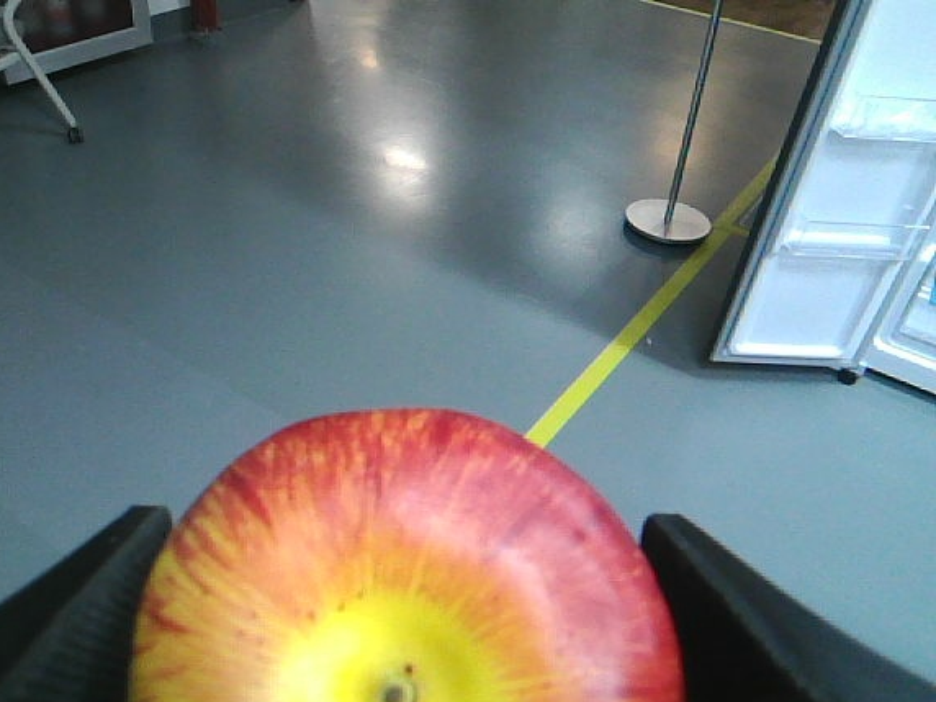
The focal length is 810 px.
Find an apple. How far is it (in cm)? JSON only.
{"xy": [400, 598], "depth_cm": 9.3}
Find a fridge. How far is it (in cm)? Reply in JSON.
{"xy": [832, 290], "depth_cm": 187.2}
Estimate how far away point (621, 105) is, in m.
3.48
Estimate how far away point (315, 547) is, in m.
0.10
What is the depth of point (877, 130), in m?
1.56
